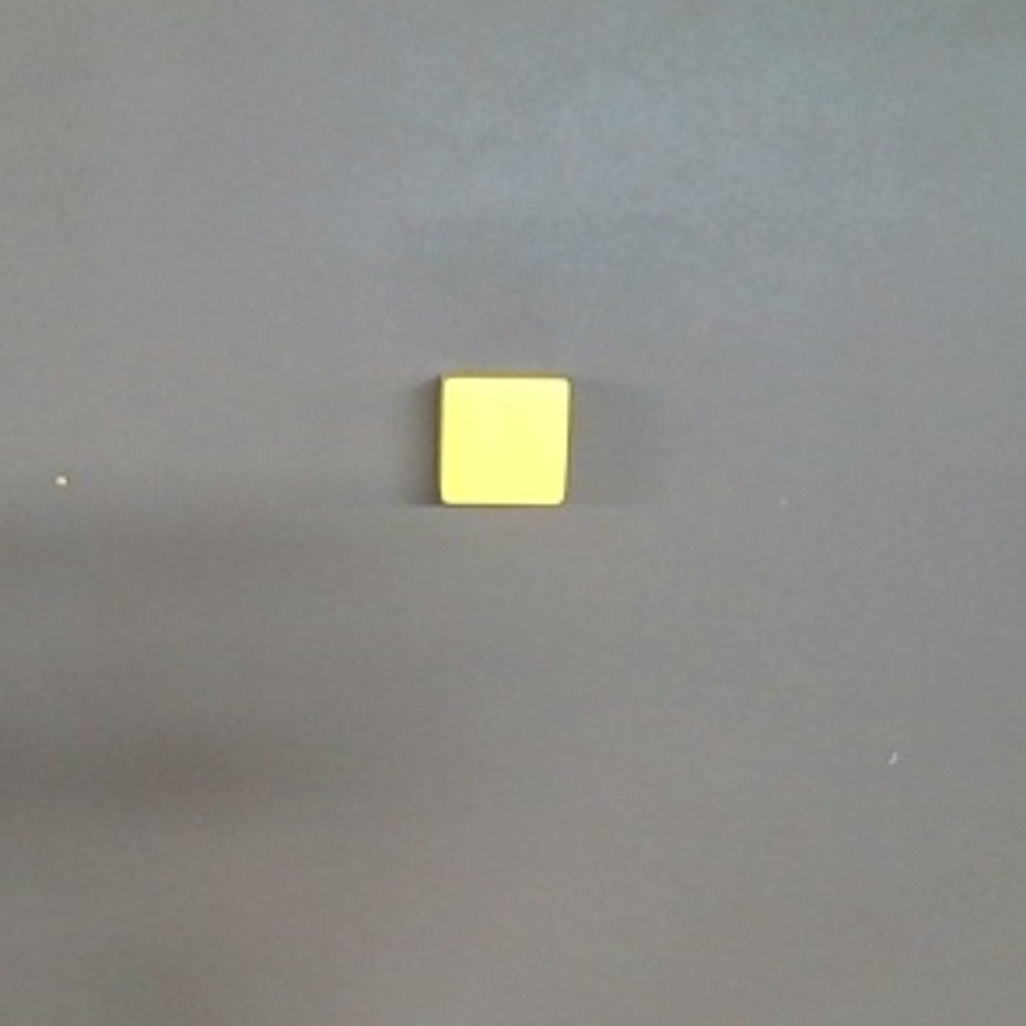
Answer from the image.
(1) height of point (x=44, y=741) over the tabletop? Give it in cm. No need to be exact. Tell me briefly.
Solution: Its height is 0 cm.
